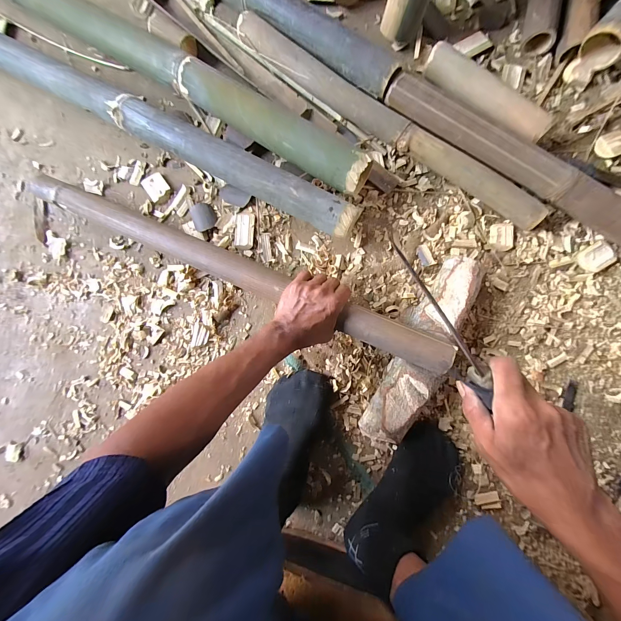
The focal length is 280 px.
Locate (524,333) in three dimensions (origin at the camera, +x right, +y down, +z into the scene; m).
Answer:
(0.375, 0.041, 0.484)

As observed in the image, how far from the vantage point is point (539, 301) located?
48.4 cm

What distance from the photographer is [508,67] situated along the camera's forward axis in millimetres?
516

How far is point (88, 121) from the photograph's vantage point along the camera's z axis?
1.892 ft

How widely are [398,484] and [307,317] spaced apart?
303mm

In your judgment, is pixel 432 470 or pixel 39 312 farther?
pixel 39 312

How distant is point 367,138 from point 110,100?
47.6 cm

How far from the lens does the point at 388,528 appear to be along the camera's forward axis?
40.8cm

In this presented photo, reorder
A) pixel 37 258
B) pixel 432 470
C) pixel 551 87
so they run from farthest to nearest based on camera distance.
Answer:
pixel 37 258, pixel 551 87, pixel 432 470

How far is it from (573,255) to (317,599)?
67.6 centimetres

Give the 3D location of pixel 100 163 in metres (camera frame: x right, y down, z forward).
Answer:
(-0.432, -0.302, 0.568)

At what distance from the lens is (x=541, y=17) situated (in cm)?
48.6

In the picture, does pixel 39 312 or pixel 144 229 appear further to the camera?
pixel 39 312

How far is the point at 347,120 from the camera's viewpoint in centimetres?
52.3

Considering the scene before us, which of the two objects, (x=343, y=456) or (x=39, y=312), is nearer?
(x=343, y=456)

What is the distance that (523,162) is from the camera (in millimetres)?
452

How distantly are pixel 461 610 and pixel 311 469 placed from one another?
273mm

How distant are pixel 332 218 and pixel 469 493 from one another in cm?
52.3

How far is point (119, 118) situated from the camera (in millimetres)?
513

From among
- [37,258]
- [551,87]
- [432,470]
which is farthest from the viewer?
[37,258]

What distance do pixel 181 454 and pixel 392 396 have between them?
0.993ft

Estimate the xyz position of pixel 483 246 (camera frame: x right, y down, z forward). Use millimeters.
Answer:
(310, -114, 494)

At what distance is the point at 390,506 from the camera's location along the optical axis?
0.421m
